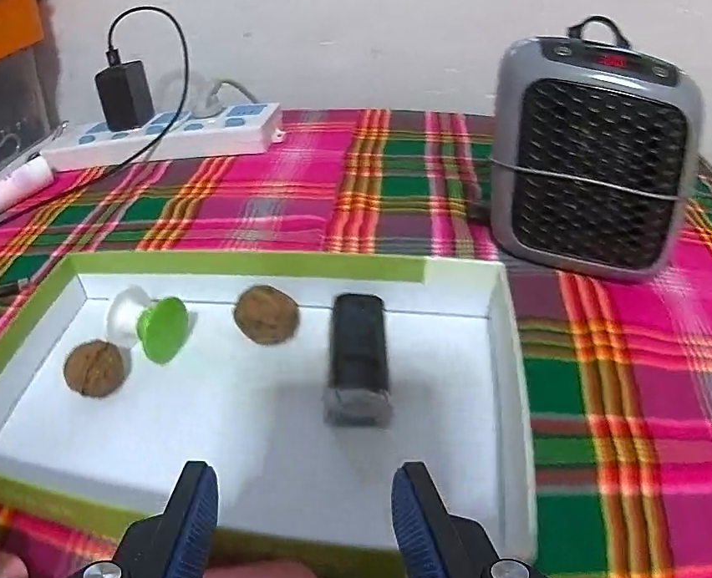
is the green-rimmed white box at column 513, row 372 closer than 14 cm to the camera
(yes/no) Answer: No.
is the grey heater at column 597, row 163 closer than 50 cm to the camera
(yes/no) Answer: Yes.
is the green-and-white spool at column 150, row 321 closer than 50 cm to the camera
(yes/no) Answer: Yes.
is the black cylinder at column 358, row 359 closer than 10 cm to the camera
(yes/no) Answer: No.
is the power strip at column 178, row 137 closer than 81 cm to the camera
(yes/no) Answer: Yes.
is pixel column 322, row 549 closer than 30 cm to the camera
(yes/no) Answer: Yes.
